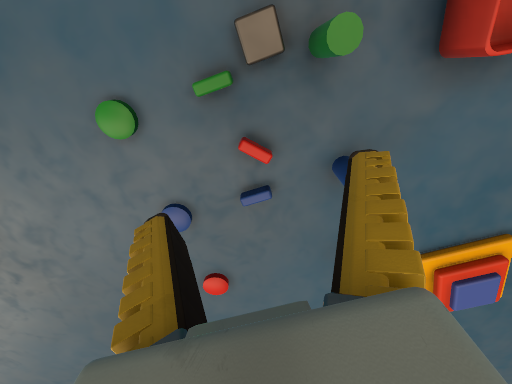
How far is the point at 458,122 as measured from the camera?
0.235m

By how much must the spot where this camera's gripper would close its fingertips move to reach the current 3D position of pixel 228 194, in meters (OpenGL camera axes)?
(-0.034, 0.004, -0.128)

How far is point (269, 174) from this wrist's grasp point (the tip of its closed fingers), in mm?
121

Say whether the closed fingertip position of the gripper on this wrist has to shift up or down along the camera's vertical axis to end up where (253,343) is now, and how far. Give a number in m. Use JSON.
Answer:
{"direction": "down", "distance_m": 0.022}

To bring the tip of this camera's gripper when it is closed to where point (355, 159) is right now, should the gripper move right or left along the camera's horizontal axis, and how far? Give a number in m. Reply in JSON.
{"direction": "right", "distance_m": 0.048}

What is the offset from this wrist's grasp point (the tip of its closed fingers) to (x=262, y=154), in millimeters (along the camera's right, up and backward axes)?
(4, 44, -90)

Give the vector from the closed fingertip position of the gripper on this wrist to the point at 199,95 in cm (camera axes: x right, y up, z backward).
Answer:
(-5.2, 9.1, -6.4)

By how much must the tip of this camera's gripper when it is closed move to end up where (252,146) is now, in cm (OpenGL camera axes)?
(-0.6, 5.1, -8.6)

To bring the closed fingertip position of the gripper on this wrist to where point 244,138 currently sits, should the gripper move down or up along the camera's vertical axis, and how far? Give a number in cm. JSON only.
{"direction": "up", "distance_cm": 6.0}

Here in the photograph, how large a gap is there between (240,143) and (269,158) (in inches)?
1.26

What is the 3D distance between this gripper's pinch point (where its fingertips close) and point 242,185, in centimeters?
12.5

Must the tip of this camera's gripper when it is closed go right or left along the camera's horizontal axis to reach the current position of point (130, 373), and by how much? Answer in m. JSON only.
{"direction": "left", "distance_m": 0.028}

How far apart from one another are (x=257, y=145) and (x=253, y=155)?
11mm

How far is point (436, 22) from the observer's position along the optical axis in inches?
7.69

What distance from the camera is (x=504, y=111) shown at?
0.230 meters

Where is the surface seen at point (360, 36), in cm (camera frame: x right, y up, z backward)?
(6.8, 10.2, -15.3)

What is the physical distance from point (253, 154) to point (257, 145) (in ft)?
0.033

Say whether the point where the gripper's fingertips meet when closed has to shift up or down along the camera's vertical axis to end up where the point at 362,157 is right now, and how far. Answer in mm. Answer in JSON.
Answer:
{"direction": "up", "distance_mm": 24}

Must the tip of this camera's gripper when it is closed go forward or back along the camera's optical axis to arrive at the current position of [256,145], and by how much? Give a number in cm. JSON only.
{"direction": "forward", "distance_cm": 8.9}

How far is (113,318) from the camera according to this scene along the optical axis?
0.370 m
